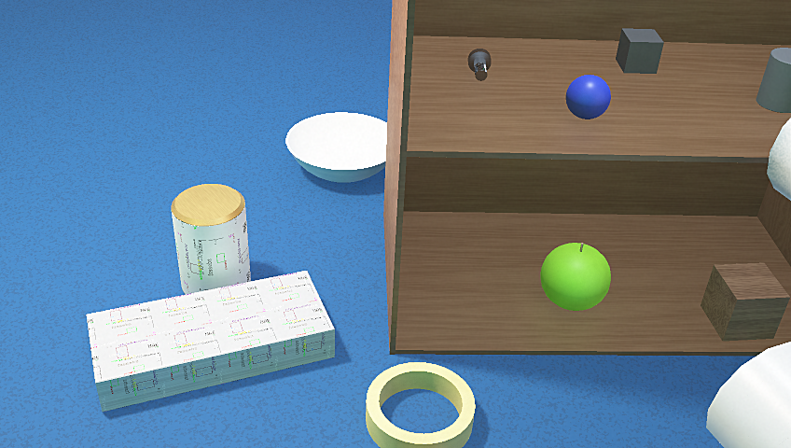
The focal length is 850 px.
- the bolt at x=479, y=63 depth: 82.3 cm
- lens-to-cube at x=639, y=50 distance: 84.5 cm
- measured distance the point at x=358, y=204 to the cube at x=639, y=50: 39.3 cm
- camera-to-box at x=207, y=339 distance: 80.0 cm
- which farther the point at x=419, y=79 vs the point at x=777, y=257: The point at x=777, y=257
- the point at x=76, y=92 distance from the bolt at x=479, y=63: 72.5 cm
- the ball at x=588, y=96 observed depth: 74.7 cm
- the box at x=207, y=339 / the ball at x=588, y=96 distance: 41.5 cm
